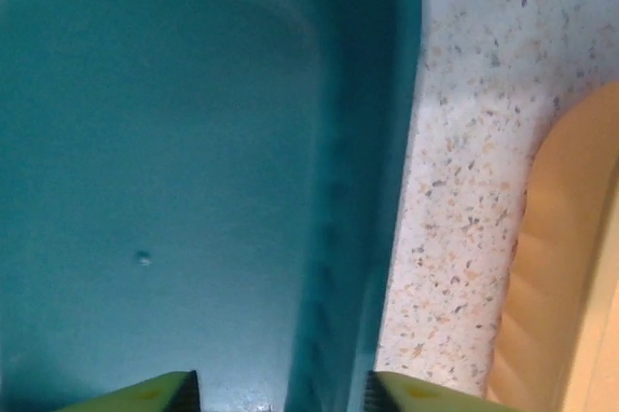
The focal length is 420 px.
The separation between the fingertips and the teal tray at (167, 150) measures 10.5 cm.
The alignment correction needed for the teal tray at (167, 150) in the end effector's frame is 4.3 cm to the left and 3.0 cm up.
